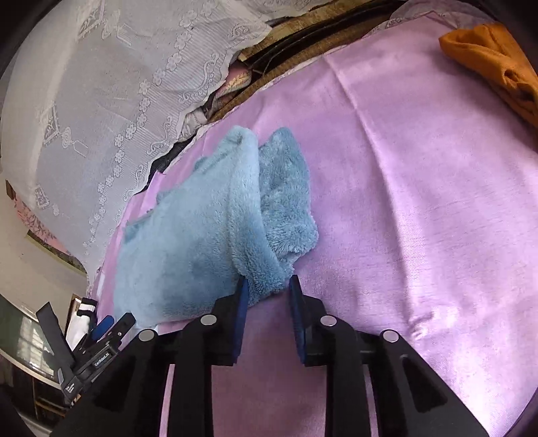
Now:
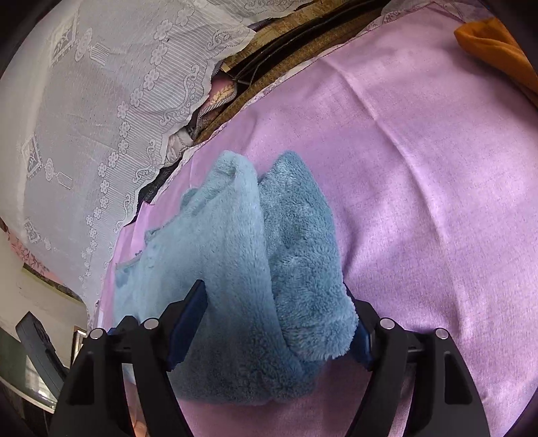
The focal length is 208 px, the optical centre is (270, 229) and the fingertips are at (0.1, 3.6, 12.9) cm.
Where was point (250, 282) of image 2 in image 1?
[245, 209]
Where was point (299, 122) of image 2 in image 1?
[297, 107]
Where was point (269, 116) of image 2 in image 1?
[274, 102]
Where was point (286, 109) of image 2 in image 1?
[288, 96]
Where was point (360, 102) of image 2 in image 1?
[346, 94]
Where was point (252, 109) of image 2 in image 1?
[261, 94]
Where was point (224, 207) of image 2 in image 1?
[230, 165]
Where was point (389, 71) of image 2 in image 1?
[374, 70]
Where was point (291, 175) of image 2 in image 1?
[282, 143]
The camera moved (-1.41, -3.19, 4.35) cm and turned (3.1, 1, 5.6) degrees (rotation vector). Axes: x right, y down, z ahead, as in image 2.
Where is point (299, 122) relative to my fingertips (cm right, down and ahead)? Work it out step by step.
Same point in image 1: (297, 107)
Lens distortion: large, but it mostly cancels out here
Corrected for the turn = (297, 107) rotated by (-3.1, -1, -5.6) degrees = (281, 120)
Parallax in x = 281 − 299 = -18 px
Pixels from centre = 281 − 270 = 11 px
Depth = (focal length × move right − pixels from centre × move ahead) / parallax = (208 × (-1.41) − 11 × 4.35) / (-18) = (-293.28 − 47.85) / (-18) = -341.13 / (-18) = 19.0 cm
Right of the camera ≈ 2.9 cm
Down from the camera ≈ -10.9 cm
From the fingertips = (right, down, depth) − fingertips = (2.9, -10.9, 19.0) − (0.1, 3.6, 12.9) = (2.8, -14.5, 6.1) cm
Between the fingers? no
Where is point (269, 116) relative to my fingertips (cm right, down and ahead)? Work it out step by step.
Same point in image 1: (274, 102)
Lens distortion: too large to triangulate
Estimated depth ≈ 20.4 cm
Right of the camera ≈ -0.1 cm
Down from the camera ≈ -12.3 cm
From the fingertips = (right, down, depth) − fingertips = (-0.1, -12.3, 20.4) − (0.1, 3.6, 12.9) = (-0.2, -15.9, 7.5) cm
Between the fingers? no
